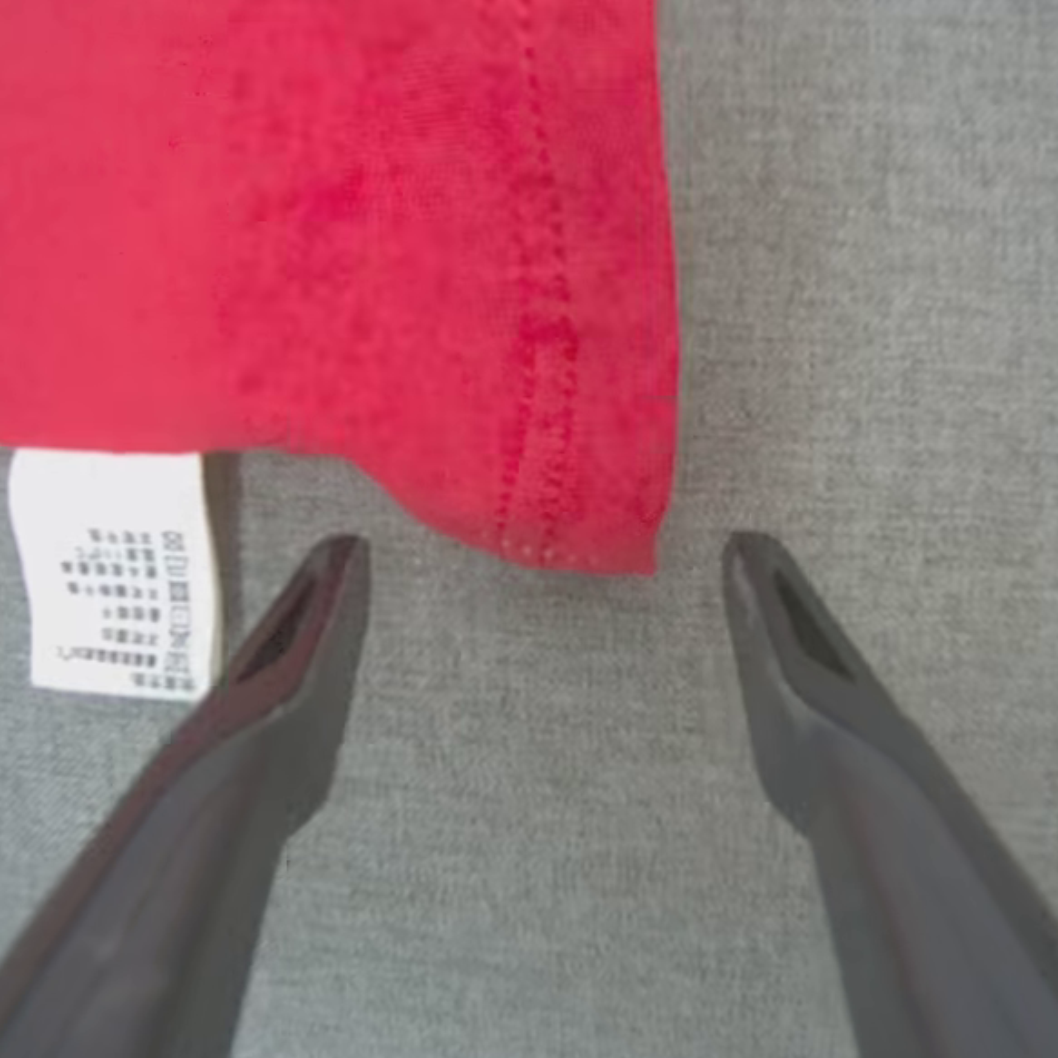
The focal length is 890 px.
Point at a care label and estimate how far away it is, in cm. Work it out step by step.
Position in the image: (115, 568)
Edge pixels: (116, 696), (120, 456)
Span in pixels = sqrt((120 - 116)^2 + (696 - 456)^2) = 240 px
Real span: about 3.1 cm
Depth = focal length * real span / span in pixels = 890 * 3.1 / 240 = 11.5 cm
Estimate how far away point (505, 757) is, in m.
0.113
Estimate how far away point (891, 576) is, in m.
0.107
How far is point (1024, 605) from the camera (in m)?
0.106
